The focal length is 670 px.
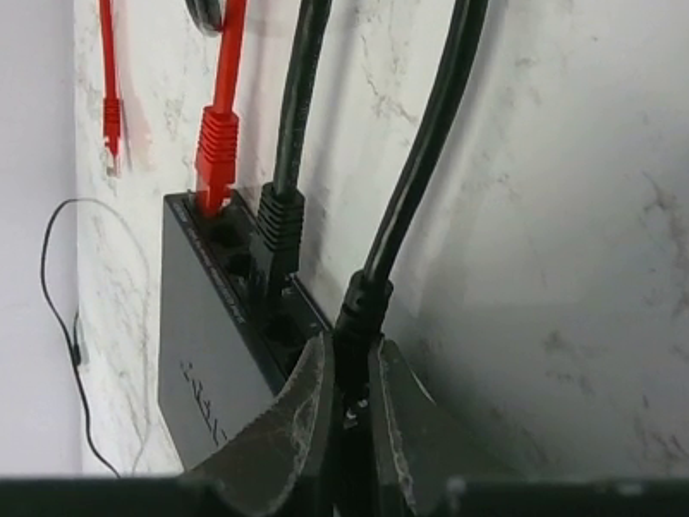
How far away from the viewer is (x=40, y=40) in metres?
0.485

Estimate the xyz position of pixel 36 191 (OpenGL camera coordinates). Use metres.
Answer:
(-0.262, 0.057, -0.579)

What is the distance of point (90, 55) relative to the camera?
1.447 feet

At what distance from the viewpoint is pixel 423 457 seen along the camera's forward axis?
8.2cm

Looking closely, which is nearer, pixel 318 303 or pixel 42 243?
pixel 318 303

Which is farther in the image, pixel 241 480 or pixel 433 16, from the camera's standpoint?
pixel 433 16

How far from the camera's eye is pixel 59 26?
483mm

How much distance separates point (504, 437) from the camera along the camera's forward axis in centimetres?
12.6

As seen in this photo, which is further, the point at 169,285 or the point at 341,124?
the point at 169,285

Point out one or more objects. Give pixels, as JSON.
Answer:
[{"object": "black cable", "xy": [457, 71]}]

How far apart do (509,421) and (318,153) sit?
0.285 ft

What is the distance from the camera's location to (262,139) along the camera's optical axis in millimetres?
209

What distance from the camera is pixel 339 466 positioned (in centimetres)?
14.0

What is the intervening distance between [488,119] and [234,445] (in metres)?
0.069

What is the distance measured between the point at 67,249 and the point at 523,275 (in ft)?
1.976

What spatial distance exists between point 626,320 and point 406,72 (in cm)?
6.8

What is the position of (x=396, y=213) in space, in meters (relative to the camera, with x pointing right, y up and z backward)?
(0.010, 0.009, -0.129)

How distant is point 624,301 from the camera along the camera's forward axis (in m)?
0.097
